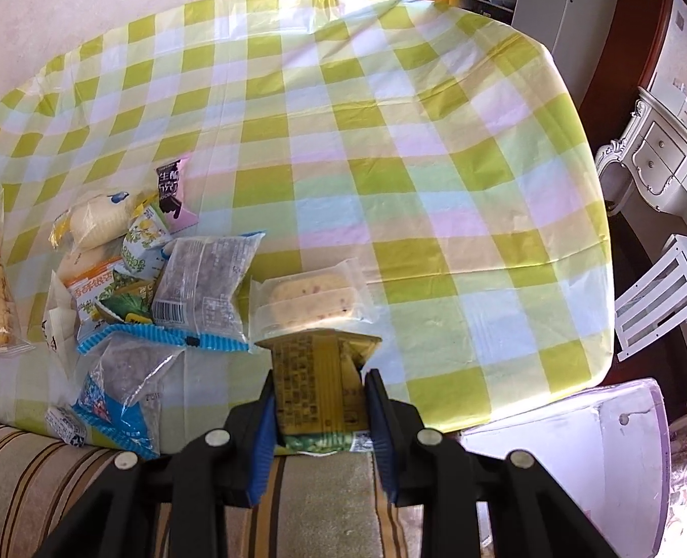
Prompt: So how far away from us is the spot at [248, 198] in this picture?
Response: about 10.6 inches

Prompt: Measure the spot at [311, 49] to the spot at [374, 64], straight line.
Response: about 4.2 inches

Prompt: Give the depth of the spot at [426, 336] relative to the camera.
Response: about 8.1 inches

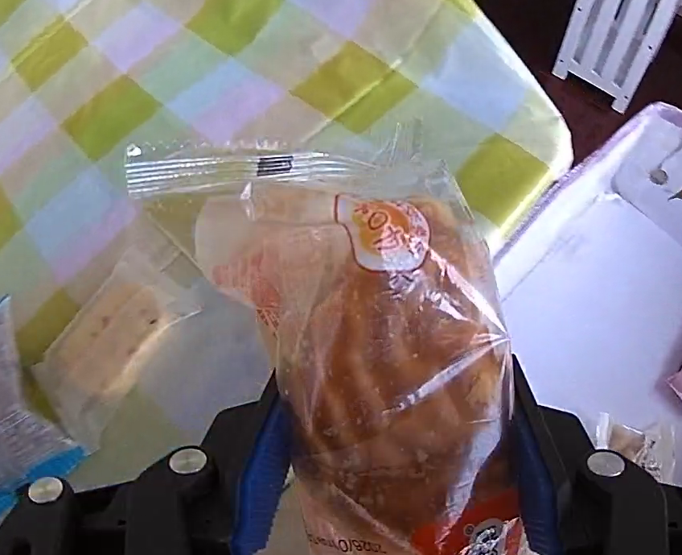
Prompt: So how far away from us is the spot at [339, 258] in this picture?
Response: about 3.8 inches

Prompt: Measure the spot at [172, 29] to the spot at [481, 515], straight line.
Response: about 13.8 inches

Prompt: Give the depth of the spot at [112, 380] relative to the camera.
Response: about 7.5 inches

